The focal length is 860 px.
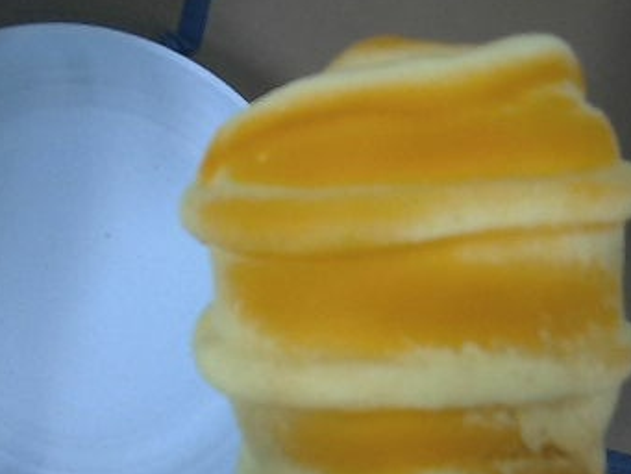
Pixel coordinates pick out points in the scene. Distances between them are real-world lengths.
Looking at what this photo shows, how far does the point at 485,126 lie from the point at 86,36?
0.747ft

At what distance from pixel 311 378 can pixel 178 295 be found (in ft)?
0.752

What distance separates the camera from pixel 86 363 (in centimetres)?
34.5

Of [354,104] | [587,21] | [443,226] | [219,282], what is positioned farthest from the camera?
[587,21]

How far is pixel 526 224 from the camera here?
0.368ft

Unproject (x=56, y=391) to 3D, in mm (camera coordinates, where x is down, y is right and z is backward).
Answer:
(62, -103, -347)

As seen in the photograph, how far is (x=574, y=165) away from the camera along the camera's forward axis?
11.7 centimetres

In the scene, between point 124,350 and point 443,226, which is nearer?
point 443,226

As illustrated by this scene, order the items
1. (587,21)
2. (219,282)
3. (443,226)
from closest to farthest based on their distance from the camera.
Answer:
(443,226)
(219,282)
(587,21)

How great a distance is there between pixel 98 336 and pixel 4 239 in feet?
0.173

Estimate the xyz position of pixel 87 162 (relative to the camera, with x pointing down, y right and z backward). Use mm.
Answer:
(-29, -89, -338)

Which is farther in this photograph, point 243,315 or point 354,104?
point 354,104

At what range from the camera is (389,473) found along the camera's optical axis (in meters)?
0.114

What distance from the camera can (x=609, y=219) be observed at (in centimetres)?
11.9

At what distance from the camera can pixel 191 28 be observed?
0.331 metres

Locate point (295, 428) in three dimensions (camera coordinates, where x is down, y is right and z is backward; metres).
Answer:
(0.026, -0.003, -0.118)

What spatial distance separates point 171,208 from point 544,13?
6.34 inches

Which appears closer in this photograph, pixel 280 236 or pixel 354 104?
pixel 280 236

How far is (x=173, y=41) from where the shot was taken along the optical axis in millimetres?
331

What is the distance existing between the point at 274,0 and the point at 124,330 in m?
0.141

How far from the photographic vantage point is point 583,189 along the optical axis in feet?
0.378

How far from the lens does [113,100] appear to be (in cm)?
33.2

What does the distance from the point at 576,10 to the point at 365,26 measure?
3.16 inches
